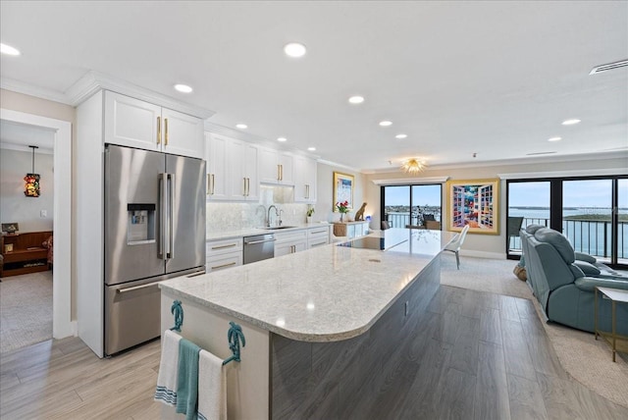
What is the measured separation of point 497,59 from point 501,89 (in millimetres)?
662

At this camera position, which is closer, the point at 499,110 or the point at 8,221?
the point at 499,110

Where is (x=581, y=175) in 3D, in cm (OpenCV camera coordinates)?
(601, -78, 594)

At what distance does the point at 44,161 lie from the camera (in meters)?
5.57

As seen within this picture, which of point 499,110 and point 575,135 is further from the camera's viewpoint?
point 575,135

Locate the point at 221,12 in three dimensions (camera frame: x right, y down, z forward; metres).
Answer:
(-0.53, -1.14, 1.52)

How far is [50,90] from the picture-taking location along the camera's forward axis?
8.37 feet

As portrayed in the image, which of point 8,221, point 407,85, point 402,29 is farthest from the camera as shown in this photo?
point 8,221

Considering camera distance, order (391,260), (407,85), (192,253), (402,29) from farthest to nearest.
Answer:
(192,253)
(407,85)
(391,260)
(402,29)

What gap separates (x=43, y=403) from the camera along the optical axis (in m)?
1.82

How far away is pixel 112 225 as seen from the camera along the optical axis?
7.68 feet

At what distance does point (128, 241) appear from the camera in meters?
2.44

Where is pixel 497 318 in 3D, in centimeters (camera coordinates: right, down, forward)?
(222, 131, 318)

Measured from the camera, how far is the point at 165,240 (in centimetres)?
262

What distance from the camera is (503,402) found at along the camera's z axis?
5.96 feet

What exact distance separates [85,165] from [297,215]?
3.77 metres

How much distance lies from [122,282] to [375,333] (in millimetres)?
2257

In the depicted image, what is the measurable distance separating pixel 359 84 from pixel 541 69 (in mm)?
1442

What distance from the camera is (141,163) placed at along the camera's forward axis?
251 cm

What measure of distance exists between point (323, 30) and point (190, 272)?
2.61 metres

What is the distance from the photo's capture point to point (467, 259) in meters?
6.66

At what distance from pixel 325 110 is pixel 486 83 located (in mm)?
1597

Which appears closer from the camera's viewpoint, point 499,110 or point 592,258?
point 499,110
